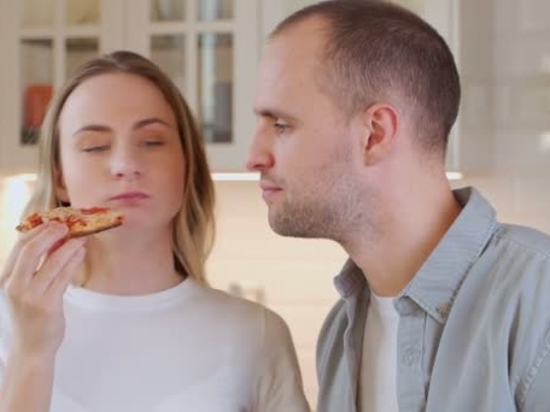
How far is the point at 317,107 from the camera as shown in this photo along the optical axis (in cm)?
162

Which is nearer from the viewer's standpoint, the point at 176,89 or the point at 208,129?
the point at 176,89

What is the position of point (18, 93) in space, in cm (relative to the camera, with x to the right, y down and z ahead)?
(-64, -28, 282)

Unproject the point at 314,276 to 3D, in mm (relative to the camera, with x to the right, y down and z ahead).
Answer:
(104, 187, 3005)

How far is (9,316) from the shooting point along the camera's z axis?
175 cm

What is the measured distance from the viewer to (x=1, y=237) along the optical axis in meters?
2.85

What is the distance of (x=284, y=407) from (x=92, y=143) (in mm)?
509

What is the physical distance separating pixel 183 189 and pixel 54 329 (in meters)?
0.34

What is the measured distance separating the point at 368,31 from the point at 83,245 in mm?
529

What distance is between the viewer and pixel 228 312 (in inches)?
73.0

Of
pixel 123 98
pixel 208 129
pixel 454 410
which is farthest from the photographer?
pixel 208 129

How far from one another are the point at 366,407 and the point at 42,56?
1533 millimetres

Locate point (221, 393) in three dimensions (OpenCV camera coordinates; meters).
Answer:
(-0.08, 0.29, 1.75)

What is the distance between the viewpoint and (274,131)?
1.66 metres

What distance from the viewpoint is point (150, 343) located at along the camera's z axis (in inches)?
70.0

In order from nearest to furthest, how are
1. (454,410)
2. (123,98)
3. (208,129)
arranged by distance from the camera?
1. (454,410)
2. (123,98)
3. (208,129)

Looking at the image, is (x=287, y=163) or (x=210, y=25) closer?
(x=287, y=163)

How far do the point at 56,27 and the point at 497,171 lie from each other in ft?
3.83

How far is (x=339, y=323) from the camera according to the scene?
5.93ft

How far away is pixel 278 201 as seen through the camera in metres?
1.65

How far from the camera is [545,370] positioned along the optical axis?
54.2 inches

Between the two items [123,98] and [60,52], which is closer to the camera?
[123,98]

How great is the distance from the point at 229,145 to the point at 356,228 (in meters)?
1.16
